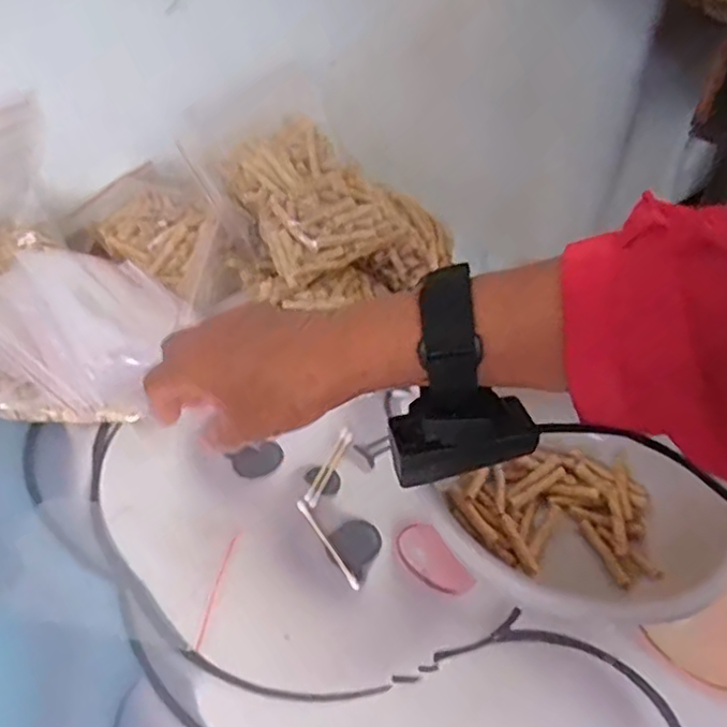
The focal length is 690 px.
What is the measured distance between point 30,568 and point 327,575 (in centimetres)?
16.9

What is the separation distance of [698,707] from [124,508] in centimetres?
34.8

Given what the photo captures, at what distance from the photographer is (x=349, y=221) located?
0.52 metres

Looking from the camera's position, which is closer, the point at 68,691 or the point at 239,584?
the point at 68,691

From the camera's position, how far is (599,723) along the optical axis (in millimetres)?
351

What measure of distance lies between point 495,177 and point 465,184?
60mm

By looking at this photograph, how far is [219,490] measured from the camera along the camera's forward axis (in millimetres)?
444

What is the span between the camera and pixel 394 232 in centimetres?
53.8

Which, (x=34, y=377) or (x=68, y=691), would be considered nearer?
(x=68, y=691)

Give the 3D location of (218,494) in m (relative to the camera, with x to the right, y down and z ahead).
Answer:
(-0.093, 0.085, 0.442)

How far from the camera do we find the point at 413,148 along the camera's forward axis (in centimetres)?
127.5

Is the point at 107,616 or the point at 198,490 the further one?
the point at 198,490

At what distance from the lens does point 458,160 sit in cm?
127.2

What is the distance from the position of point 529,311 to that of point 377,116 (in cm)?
102.5

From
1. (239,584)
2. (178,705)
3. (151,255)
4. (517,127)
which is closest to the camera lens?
(178,705)

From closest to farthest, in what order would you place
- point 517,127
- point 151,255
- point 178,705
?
1. point 178,705
2. point 151,255
3. point 517,127

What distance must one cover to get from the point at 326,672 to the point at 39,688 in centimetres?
14.4

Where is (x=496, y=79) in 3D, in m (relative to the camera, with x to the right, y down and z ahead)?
(0.219, -0.465, 1.124)

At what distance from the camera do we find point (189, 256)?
53.0 cm

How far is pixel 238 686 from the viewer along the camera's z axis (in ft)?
1.15

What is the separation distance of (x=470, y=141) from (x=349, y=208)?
2.610 ft

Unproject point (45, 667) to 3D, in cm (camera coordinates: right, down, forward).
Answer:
(-16.3, 15.6, 35.2)

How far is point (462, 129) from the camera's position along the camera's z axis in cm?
122.0
